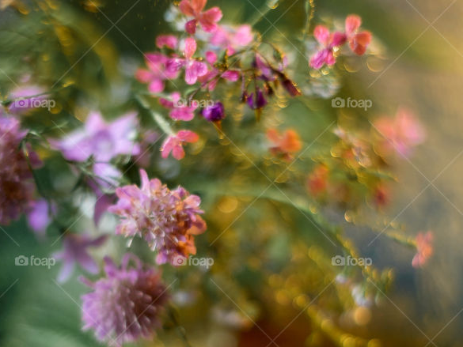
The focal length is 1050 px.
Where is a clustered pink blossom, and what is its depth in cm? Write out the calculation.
Pixel: (211, 65)
Edge pixels: (145, 57), (354, 33)
Apparent size = sqrt((354 - 145)**2 + (57 - 33)**2) = 210 px
Real size ~ 6.1 cm
Distance = focal length * real size / apparent size = 1050 * 6.1 / 210 = 30.5 cm
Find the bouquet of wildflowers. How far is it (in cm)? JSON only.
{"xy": [166, 177], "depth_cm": 33.4}
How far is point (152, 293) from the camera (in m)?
0.307
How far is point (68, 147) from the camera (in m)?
0.305
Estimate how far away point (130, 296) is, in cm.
30.4
